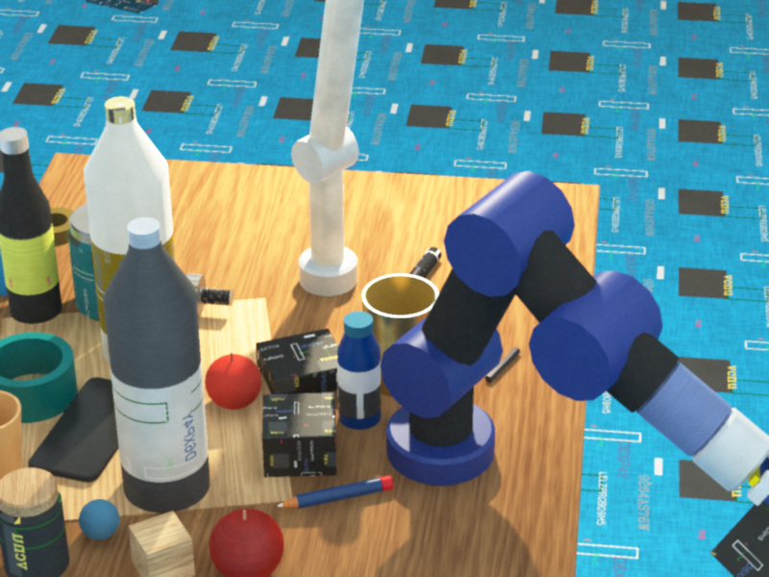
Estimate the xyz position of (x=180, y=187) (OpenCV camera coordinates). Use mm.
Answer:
(-259, -129, 2435)

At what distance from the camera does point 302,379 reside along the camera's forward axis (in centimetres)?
205.5

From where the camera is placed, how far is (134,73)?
13.982 feet

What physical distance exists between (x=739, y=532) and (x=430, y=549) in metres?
0.309

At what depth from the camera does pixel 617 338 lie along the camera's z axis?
1.693 meters

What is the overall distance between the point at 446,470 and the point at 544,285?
0.286 meters

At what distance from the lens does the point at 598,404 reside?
3.263 m

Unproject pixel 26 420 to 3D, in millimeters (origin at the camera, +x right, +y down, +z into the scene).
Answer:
(-379, 140, 2033)

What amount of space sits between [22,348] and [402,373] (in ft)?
1.482

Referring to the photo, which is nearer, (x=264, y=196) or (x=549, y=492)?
(x=549, y=492)

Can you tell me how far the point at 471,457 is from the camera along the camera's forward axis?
1.936 meters

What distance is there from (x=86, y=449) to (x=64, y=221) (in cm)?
45.2

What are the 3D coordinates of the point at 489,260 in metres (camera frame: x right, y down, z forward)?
(0.096, -0.026, 1.753)

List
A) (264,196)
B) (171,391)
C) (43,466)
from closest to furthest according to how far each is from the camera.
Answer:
(171,391), (43,466), (264,196)

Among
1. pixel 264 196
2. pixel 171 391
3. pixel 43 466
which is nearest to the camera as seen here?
pixel 171 391

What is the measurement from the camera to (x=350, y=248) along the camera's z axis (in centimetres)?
231.5

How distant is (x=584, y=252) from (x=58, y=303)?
0.627 m

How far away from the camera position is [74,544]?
1.878 meters

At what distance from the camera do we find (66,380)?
2037 mm

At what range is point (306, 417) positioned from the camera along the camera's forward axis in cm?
195.5

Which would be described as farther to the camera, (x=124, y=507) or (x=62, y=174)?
(x=62, y=174)

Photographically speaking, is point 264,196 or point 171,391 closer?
point 171,391

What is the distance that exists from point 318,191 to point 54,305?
329 mm
